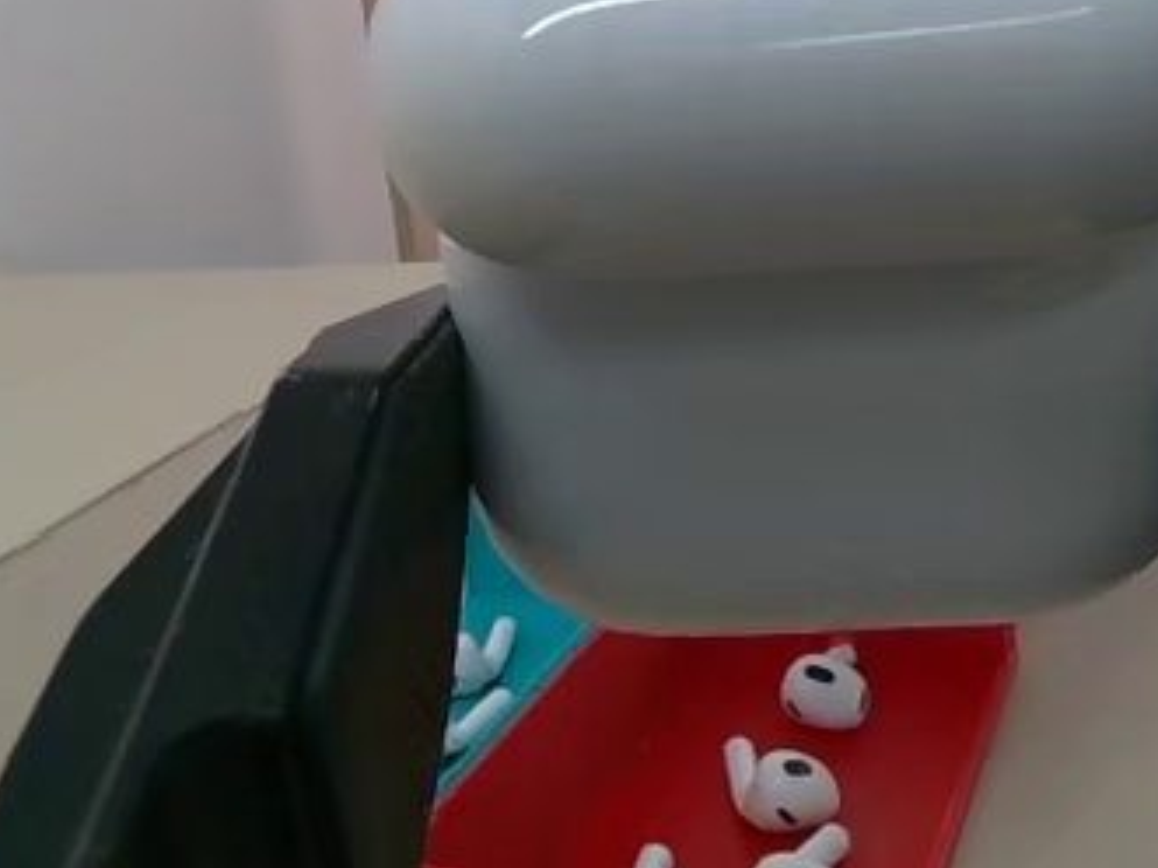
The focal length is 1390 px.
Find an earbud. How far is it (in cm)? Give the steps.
Location: (785, 796)
Edges: (727, 777), (839, 806)
Size in pixels = √((839 - 727)² + (806 - 777)²) = 116 px
Real size ≈ 2.3 cm
Distance from the camera = focal length · real size / size in pixels = 1390 · 2.3 / 116 = 27.6 cm
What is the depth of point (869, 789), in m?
0.27
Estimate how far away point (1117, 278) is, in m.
0.08
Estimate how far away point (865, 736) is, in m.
0.28
